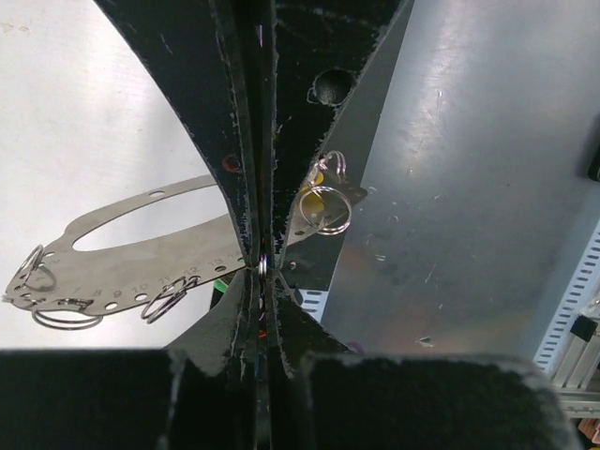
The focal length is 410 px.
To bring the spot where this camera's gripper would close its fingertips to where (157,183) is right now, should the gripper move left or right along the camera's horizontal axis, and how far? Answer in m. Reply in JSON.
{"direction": "left", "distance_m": 0.119}

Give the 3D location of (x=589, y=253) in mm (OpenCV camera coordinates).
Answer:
(373, 37, 552)

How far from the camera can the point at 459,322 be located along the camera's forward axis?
528 mm

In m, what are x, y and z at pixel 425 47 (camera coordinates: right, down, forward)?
(0.119, -0.170, 0.400)

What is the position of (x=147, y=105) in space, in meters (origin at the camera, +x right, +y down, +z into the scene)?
(-0.133, -0.104, 0.344)

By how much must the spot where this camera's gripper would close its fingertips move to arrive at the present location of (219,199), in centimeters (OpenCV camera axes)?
(-6.5, -4.5, 24.2)

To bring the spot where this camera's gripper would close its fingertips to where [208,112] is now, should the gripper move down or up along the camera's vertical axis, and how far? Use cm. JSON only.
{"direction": "up", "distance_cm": 4.3}

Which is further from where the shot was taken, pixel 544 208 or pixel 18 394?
pixel 544 208

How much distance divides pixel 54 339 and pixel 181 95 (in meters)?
0.408

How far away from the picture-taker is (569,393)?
2.059 feet

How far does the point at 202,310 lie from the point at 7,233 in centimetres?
19.8

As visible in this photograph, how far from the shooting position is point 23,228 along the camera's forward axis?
0.347 metres

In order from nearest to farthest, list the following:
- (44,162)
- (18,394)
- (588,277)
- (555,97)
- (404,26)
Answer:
(18,394) < (44,162) < (404,26) < (555,97) < (588,277)

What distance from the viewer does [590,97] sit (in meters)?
0.472

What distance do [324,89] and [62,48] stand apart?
1.083 feet

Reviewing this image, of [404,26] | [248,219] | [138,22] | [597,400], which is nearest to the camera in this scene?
[138,22]

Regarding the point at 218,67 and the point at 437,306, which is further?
the point at 437,306

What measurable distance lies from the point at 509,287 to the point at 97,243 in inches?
19.14

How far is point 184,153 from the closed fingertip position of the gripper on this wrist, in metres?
0.252

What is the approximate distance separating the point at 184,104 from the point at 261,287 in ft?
0.195

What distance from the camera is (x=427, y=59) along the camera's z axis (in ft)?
1.328

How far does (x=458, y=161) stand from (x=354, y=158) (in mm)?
121

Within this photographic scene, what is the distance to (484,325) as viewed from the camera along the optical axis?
542 mm

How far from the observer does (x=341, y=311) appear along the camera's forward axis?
47.4 cm

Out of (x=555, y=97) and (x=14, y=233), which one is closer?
(x=14, y=233)

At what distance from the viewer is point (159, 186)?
0.369 metres

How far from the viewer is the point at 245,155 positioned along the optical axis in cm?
9.1
